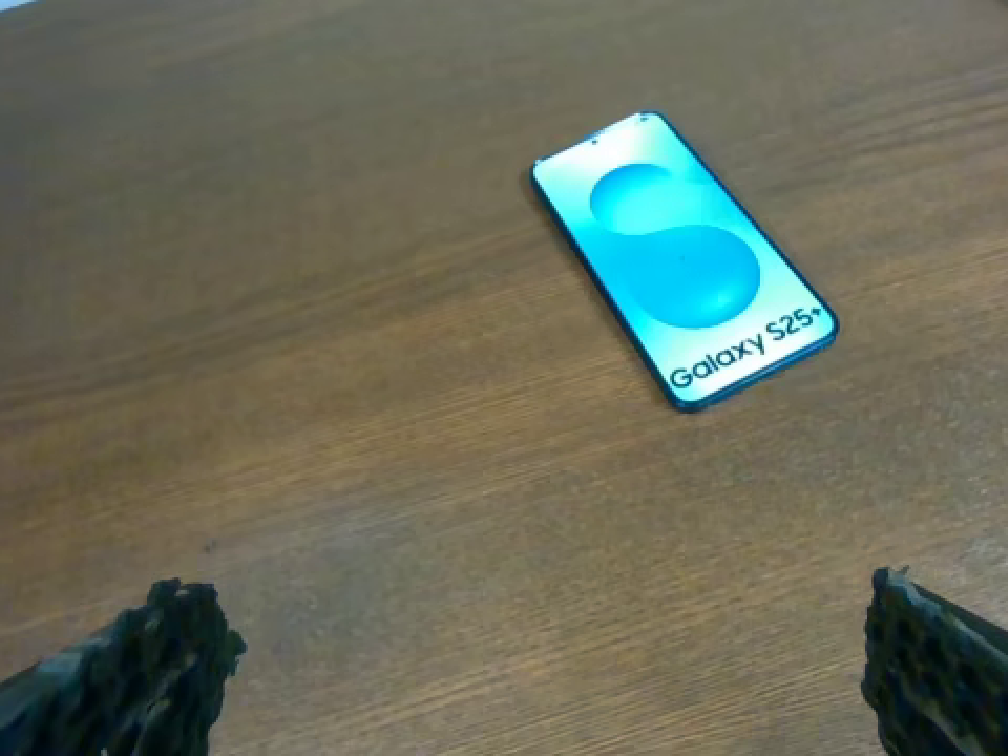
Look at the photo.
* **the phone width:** 7.5 centimetres
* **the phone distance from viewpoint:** 28.1 centimetres
